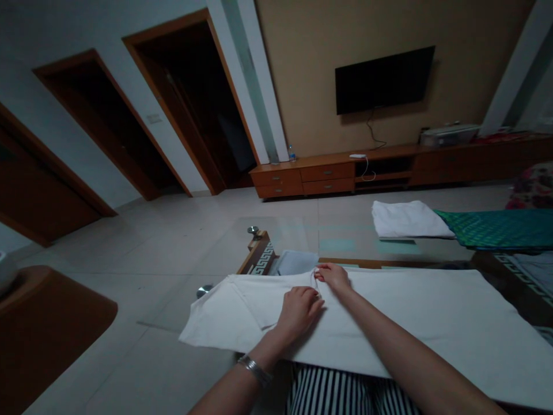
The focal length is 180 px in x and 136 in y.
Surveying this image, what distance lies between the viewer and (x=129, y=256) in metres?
1.736

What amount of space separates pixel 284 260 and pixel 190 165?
2339mm

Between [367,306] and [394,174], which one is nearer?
[367,306]

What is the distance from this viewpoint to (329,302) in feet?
1.364

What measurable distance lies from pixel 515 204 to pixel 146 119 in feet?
10.942

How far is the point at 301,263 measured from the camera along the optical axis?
0.959 m

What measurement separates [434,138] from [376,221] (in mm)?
1578

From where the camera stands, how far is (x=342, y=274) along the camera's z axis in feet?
1.360

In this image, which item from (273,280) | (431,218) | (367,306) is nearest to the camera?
(367,306)

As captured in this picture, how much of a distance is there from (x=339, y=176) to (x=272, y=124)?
98.4 centimetres

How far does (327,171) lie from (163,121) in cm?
203.1

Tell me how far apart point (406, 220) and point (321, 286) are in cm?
40.4

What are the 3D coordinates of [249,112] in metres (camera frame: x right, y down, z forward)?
(-0.265, -1.249, 1.868)

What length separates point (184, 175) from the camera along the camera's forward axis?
9.077 ft

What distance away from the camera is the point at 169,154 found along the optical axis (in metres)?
2.567

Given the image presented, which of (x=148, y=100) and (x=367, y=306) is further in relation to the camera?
(x=148, y=100)

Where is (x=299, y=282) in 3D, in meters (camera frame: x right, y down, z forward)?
(0.064, 0.268, 0.472)

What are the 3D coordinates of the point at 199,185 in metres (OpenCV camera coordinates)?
(-1.133, -0.439, 2.762)

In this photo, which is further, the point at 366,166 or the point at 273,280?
the point at 366,166

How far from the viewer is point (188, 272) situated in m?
1.315

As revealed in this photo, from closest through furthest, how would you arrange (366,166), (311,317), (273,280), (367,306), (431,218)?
1. (367,306)
2. (311,317)
3. (273,280)
4. (431,218)
5. (366,166)

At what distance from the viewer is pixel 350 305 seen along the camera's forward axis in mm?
333

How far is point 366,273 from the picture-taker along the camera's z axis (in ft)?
1.529
